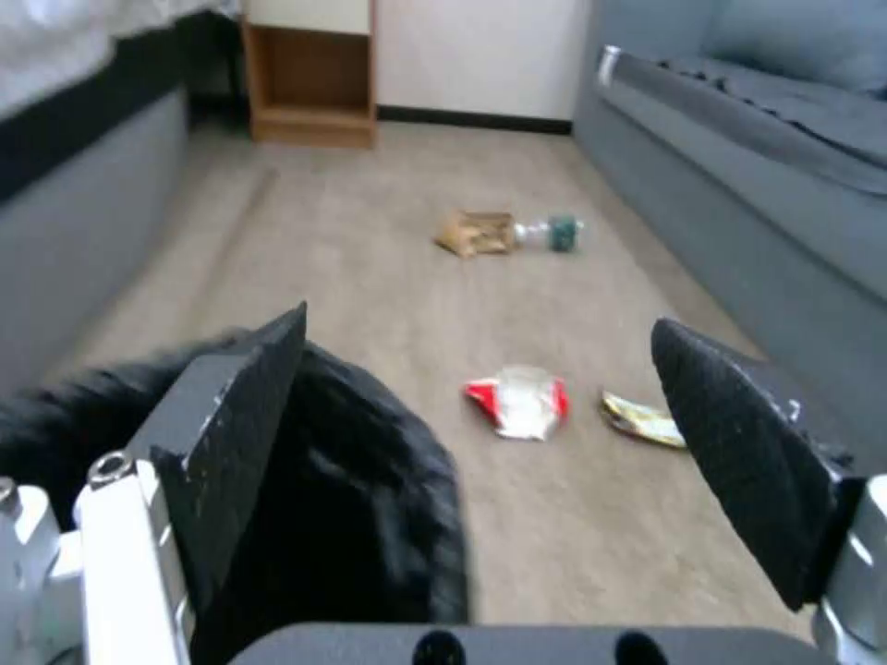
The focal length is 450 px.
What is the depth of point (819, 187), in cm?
74.7
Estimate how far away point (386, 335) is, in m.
0.810
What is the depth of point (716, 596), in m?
0.519
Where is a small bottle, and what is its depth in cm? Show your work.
Position in the image: (559, 232)
Edge pixels: (516, 233), (579, 233)
Size in the image = 579 - 516 = 63 px
True size ≈ 15.5 cm
Distance = focal length · true size / size in the image = 450 · 15.5 / 63 = 110.7 cm
